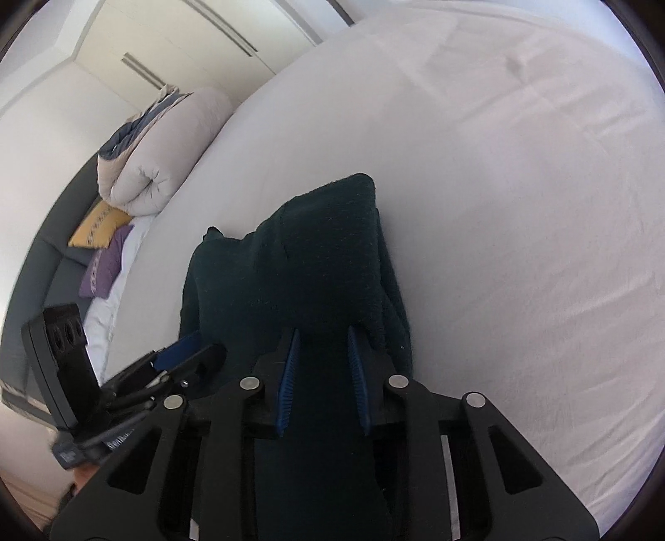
Find out if point column 434, row 405 is farther than 10 centimetres from the camera
No
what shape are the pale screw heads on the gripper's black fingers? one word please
round
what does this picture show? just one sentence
a robot gripper's view of a dark folded cloth lying on a bed with a pale sheet, with bedding and cushions in the background.
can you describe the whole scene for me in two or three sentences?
a black gripper is reaching over a dark green piece of fabric on a bed with a plain pale sheet. further back there's a rolled-up duvet, a yellow cushion and a purple cushion near a dark padded headboard. pale cabinets with long handles stand behind the bed, and a second black gripper pokes in from the left.
